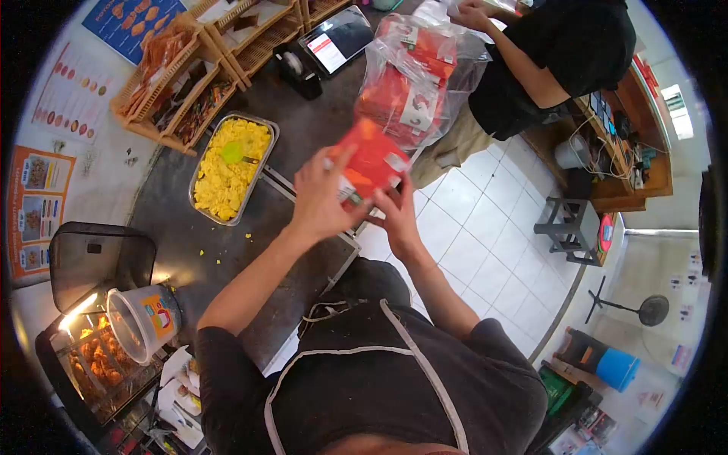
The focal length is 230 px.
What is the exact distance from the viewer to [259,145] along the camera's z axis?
1.827 ft

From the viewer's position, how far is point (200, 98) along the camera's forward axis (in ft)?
1.85

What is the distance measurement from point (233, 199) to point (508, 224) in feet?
5.62

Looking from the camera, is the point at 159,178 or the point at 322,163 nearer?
the point at 322,163

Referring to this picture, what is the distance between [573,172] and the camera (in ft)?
4.58

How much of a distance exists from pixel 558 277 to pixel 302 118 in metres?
2.33

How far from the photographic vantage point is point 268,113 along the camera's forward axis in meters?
0.64

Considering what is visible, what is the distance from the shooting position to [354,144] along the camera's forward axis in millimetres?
346

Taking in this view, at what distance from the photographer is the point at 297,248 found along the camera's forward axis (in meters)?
0.33

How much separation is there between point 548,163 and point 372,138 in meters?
1.99

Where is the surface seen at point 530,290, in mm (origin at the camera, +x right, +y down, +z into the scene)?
(1421, 562, 1543)

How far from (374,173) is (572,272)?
2.38 m

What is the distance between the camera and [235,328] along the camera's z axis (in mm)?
279

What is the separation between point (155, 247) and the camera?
22.68 inches

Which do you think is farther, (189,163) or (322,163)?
(189,163)

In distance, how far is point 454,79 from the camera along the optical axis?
44.1 centimetres

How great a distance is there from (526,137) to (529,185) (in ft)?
1.29

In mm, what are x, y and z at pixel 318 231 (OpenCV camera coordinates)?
(-66, 10, 335)

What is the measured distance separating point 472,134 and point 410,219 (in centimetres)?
50.9

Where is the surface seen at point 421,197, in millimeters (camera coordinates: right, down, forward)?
(375, -174, 1462)
